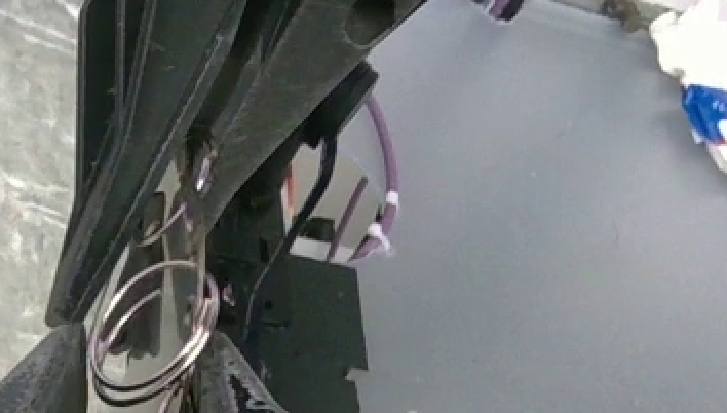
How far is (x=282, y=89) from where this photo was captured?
0.155 metres

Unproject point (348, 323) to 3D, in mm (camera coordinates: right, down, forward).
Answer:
(-10, 63, 480)

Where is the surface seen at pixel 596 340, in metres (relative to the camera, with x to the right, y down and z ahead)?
(0.135, 0.081, 0.567)

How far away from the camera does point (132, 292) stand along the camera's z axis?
0.161 m

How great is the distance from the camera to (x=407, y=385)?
18.68 inches

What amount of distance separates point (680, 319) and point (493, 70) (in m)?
0.223

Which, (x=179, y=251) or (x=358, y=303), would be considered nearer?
(x=179, y=251)

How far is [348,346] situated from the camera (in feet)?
1.545

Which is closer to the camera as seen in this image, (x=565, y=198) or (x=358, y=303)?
(x=358, y=303)

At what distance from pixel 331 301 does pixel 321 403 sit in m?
0.065

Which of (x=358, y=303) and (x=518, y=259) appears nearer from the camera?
(x=358, y=303)

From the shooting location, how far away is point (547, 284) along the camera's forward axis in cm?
57.8

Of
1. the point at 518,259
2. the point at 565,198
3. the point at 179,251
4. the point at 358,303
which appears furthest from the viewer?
the point at 565,198

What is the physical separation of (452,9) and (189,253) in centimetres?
61.4

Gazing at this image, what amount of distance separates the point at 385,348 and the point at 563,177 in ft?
0.774

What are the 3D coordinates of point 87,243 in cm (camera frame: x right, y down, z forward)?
(-5.1, 0.7, 15.9)

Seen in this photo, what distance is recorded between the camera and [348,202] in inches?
21.26

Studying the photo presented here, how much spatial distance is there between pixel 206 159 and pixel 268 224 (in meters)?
0.336

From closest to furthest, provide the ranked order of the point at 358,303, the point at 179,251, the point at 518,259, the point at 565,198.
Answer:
the point at 179,251 < the point at 358,303 < the point at 518,259 < the point at 565,198

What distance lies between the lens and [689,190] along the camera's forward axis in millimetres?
722

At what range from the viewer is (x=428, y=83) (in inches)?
25.95

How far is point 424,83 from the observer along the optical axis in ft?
2.157

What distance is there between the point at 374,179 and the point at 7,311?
0.827 ft
